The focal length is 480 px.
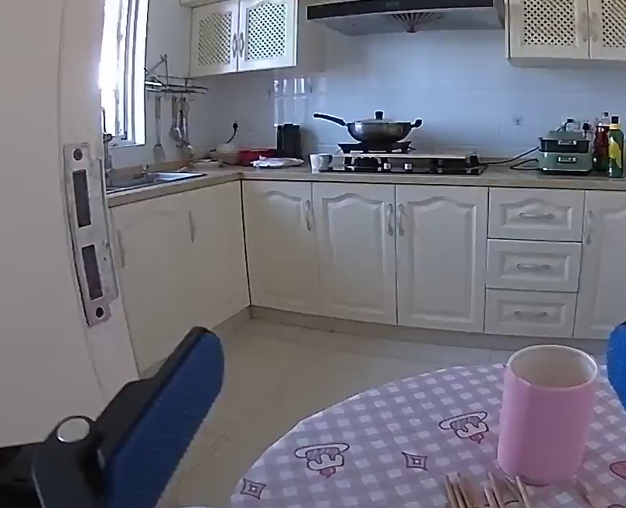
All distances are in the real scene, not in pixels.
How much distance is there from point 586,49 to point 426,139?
3.148 ft

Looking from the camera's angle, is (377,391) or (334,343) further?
(334,343)

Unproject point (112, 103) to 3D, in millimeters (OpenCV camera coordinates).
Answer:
(-1117, -755, 2342)

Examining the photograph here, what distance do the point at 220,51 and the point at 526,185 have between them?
72.57 inches

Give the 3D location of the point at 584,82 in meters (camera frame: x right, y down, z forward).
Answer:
(1.313, -0.834, 1.961)

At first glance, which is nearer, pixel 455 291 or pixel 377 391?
pixel 377 391

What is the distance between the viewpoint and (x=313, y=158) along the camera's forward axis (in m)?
2.348

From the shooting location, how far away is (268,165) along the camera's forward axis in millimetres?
2437

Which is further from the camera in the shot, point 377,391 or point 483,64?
point 483,64

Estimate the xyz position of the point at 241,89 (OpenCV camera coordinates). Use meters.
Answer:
(-0.472, -1.006, 2.853)

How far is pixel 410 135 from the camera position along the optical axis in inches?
95.93

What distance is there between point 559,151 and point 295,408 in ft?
4.861

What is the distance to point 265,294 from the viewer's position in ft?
8.122

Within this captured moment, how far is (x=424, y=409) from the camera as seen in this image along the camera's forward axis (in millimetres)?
500

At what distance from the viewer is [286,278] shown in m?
2.387

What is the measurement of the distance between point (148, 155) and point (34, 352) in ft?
7.735

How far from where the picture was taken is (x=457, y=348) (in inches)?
80.19

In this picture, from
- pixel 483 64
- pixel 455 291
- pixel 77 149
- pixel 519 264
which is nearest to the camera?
pixel 77 149

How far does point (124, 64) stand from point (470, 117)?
190.3 cm

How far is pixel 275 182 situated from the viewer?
2269 mm

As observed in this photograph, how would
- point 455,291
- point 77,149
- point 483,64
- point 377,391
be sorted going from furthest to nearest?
1. point 483,64
2. point 455,291
3. point 377,391
4. point 77,149

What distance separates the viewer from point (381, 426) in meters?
0.479

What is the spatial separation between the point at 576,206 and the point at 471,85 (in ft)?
2.988
